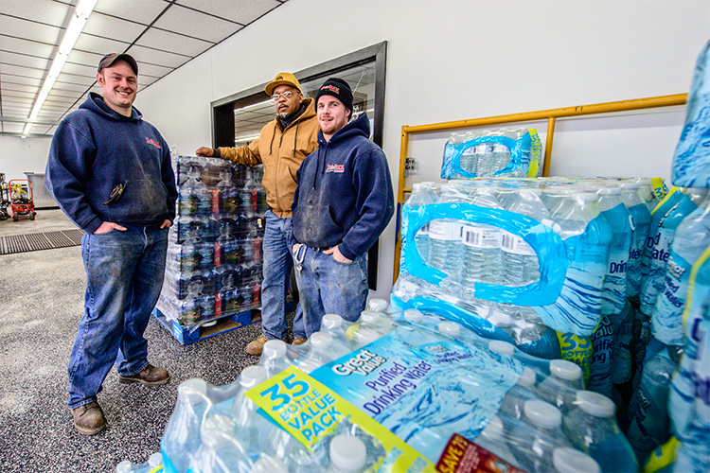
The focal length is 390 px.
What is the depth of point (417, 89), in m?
2.227
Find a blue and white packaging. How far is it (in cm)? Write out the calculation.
Location: (492, 154)
Endpoints: (443, 159), (541, 150)
Size in pixels = √((541 − 443)² + (159 − 150)²) = 98 px
Physical size ≈ 40.5 cm
Depth = focal length × physical size ÷ size in pixels = 390 × 40.5 ÷ 98 = 161.2 cm
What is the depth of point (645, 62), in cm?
151.7
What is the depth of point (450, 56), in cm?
206.7
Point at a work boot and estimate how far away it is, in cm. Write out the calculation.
Location: (147, 376)
Endpoints: (118, 379), (169, 375)
Size in pixels = √((169 − 118)² + (379 − 375)²) = 51 px
Physical size ≈ 26.2 cm
Depth = focal length × physical size ÷ size in pixels = 390 × 26.2 ÷ 51 = 200.4 cm
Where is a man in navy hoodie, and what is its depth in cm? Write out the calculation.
Location: (115, 232)
Endpoints: (98, 430), (113, 53)
Size in pixels = √((113 − 98)² + (430 − 53)²) = 377 px
Physical size ≈ 162.1 cm
Depth = focal length × physical size ÷ size in pixels = 390 × 162.1 ÷ 377 = 167.7 cm
